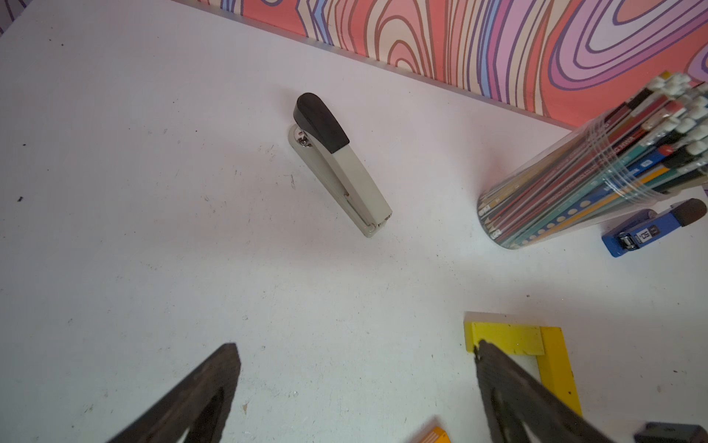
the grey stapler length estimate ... 13.9 centimeters
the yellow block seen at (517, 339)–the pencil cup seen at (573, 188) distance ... 15.2 centimeters
